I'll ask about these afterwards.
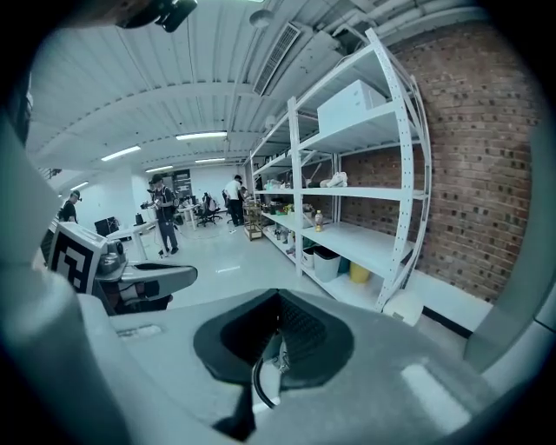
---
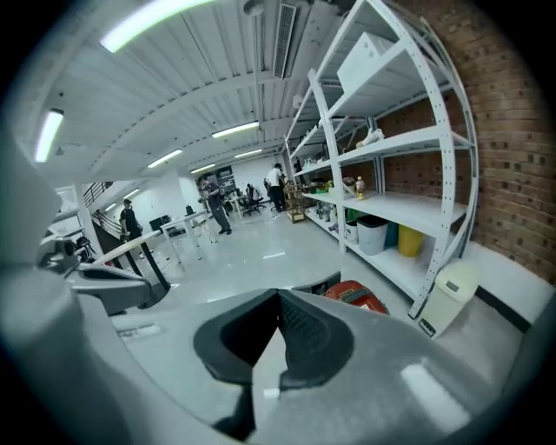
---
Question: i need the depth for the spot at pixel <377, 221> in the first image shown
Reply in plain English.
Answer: The spot at pixel <377, 221> in the first image shown sits 1.18 meters from the camera.

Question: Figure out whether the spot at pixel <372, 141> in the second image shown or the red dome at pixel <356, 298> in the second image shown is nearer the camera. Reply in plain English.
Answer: For the red dome at pixel <356, 298> in the second image shown versus the spot at pixel <372, 141> in the second image shown, closer to the camera is the red dome at pixel <356, 298> in the second image shown.

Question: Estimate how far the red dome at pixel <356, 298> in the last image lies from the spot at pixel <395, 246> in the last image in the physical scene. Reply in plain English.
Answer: A straight line from the spot at pixel <395, 246> in the last image to the red dome at pixel <356, 298> in the last image would be 0.93 meters long.

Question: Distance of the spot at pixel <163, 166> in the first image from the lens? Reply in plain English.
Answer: The photo places the spot at pixel <163, 166> in the first image at a depth of 3.82 meters.

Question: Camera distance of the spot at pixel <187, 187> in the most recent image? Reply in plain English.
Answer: Along the camera's viewing axis, the spot at pixel <187, 187> in the most recent image is 5.01 meters out.

